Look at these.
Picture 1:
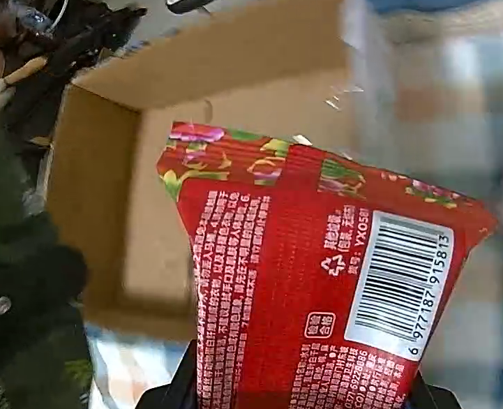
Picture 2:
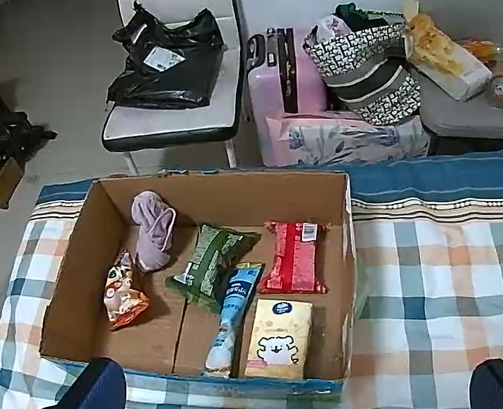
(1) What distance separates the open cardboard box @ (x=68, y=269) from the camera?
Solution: 49.2 centimeters
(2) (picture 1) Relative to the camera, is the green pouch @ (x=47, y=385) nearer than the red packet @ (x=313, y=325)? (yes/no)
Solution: no
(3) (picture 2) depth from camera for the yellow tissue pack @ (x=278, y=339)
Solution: 44.4 centimeters
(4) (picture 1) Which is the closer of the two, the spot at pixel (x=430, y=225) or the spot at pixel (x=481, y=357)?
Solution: the spot at pixel (x=430, y=225)
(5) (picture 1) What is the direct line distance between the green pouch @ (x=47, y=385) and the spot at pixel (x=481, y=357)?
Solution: 25.9 centimeters
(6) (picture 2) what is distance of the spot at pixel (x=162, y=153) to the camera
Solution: 178.6 centimeters
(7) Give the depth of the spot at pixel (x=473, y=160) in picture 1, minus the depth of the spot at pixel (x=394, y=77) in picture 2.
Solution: -87.9 centimeters
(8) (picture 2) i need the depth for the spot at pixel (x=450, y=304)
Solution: 48.4 centimeters
